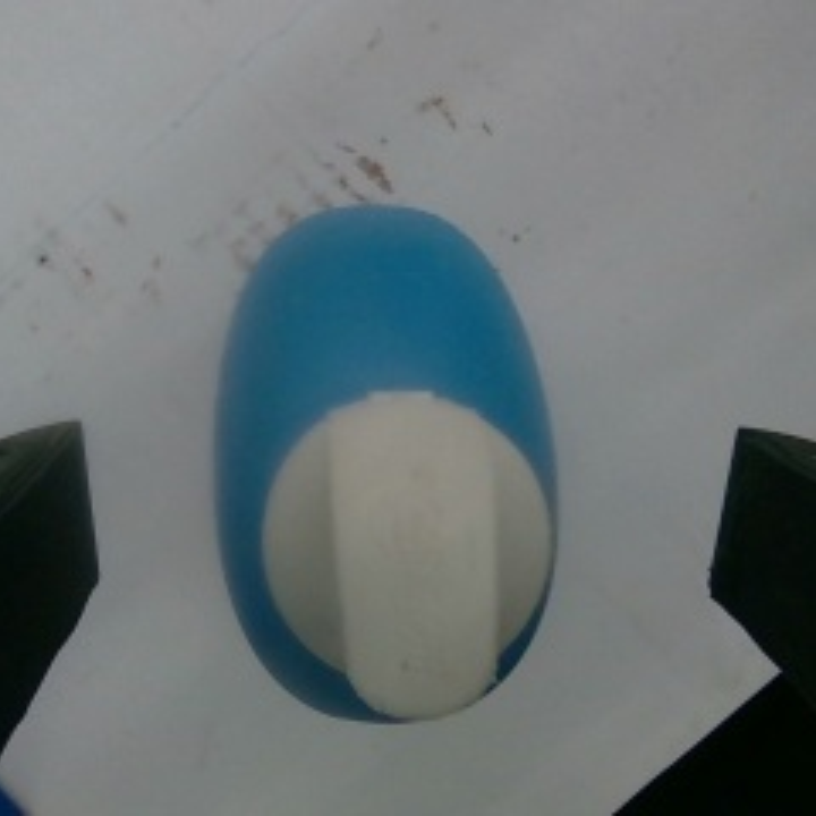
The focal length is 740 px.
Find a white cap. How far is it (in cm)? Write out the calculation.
Position in the image: (409, 518)
Opposite edges: (299, 441), (512, 642)
Span in pixels = √((512 − 299)² + (642 − 441)²) = 293 px
Real span ≈ 3.2 cm
Distance = focal length × real span / span in pixels = 740 × 3.2 / 293 = 8.1 cm
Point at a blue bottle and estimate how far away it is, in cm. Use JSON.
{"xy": [382, 433], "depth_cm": 8.2}
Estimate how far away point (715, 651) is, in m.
0.273
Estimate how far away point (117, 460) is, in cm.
27.0
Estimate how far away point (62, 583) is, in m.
0.092
